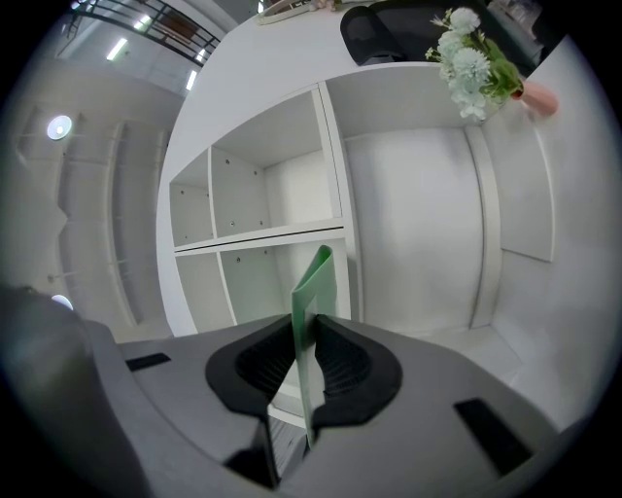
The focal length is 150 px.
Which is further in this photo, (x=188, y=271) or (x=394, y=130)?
(x=188, y=271)

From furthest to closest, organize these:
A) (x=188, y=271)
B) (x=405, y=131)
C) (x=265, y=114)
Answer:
(x=188, y=271), (x=405, y=131), (x=265, y=114)

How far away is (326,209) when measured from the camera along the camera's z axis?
483 millimetres

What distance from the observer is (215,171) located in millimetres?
336

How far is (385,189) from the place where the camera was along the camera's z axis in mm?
412

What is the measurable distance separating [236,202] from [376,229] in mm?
443

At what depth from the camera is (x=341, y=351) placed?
7.5 centimetres

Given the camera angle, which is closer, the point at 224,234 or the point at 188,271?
the point at 224,234

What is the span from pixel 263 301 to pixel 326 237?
0.373 m

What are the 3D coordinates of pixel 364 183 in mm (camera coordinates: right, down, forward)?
(174, -202, 432)

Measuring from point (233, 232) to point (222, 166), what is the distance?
0.198m

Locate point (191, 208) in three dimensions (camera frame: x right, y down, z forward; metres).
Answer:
(-0.517, -0.166, 0.528)

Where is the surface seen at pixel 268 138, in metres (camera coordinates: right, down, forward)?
(-0.118, -0.306, 0.353)

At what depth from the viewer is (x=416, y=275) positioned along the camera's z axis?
0.412 metres

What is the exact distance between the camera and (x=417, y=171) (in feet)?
1.204

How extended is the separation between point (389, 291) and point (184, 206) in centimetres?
86.2

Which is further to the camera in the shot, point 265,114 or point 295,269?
point 295,269

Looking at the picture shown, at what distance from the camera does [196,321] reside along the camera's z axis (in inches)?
20.05

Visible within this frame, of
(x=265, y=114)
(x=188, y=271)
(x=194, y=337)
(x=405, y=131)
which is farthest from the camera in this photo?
(x=188, y=271)

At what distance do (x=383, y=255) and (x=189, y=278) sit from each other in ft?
2.496

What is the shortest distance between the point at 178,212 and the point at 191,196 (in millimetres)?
99

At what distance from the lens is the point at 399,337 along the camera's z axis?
66 mm

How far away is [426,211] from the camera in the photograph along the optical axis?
376 millimetres
